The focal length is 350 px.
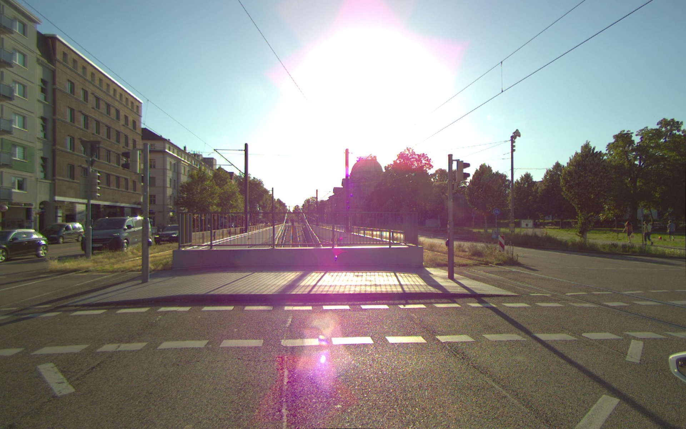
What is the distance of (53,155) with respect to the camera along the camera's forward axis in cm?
3719

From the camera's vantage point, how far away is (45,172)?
36.5 meters

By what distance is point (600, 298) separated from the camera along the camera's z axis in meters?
7.15

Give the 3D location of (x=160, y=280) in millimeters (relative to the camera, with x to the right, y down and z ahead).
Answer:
(-4238, 1396, 8075)

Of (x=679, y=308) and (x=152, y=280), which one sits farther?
(x=152, y=280)

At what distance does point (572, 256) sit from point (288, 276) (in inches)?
553

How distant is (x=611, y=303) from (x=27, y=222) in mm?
45231

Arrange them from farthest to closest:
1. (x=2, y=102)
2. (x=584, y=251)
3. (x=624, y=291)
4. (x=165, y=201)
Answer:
(x=165, y=201) > (x=2, y=102) > (x=584, y=251) > (x=624, y=291)

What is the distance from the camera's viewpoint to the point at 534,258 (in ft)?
48.3

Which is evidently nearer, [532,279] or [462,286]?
[462,286]

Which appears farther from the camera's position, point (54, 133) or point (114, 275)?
point (54, 133)

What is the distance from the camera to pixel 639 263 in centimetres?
1401

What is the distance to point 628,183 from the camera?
189 feet

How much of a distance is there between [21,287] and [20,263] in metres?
6.51

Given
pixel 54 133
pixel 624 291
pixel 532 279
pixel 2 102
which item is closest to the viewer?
pixel 624 291

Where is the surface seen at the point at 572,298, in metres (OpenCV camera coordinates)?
(4.67, 1.61, 7.26)

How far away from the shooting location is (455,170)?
9.73 m

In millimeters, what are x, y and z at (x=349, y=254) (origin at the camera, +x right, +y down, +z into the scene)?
(151, 1219, 11894)

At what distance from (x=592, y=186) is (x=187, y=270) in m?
27.1

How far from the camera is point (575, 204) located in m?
26.4

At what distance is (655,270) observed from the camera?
11582 millimetres

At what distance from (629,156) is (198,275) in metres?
70.7

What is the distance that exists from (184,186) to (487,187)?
55.7 metres
